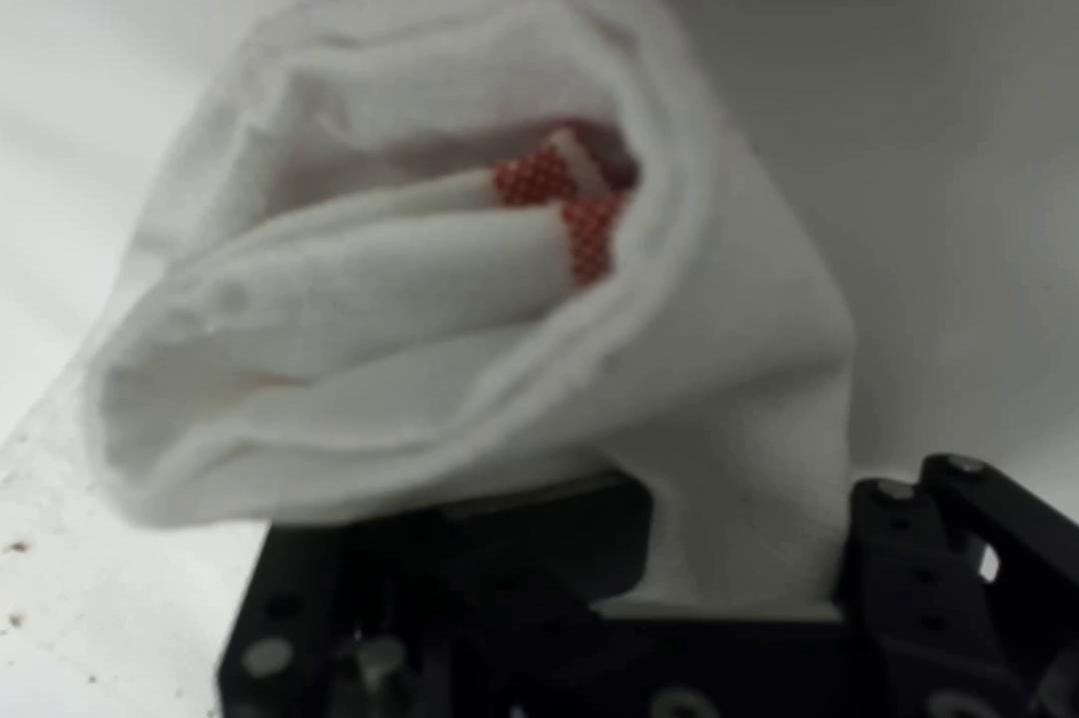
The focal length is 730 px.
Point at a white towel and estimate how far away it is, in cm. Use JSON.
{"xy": [428, 331], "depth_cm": 12.9}
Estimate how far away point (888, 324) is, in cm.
14.2
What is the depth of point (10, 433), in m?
0.173
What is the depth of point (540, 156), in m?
0.123
